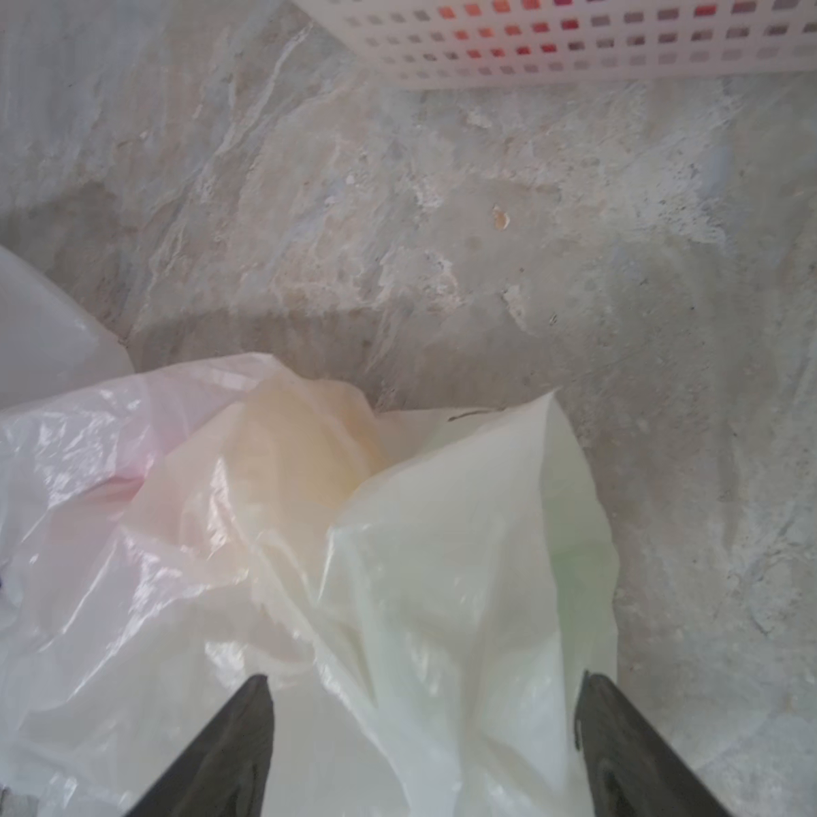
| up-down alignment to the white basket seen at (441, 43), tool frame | Up by 134 millimetres. |
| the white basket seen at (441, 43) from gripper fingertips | 219 millimetres. |
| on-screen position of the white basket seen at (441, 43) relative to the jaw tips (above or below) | Above. |
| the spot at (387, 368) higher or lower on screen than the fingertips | Higher. |
